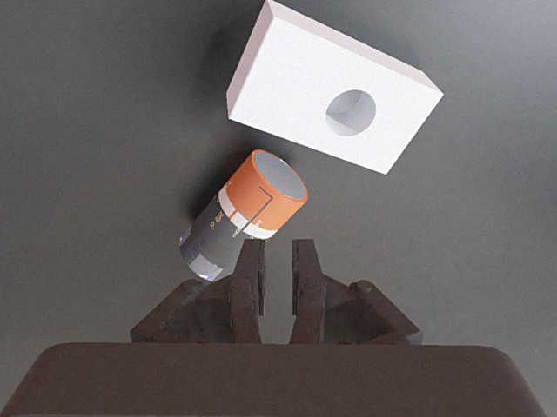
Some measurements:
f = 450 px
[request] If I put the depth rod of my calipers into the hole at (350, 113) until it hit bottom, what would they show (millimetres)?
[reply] 21 millimetres
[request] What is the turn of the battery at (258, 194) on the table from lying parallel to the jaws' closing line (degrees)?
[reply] 51°
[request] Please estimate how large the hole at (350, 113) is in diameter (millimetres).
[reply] 21 millimetres
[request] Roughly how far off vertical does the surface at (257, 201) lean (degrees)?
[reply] 61°
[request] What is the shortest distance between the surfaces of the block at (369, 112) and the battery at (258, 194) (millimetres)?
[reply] 18 millimetres
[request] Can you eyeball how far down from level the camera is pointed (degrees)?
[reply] 50°
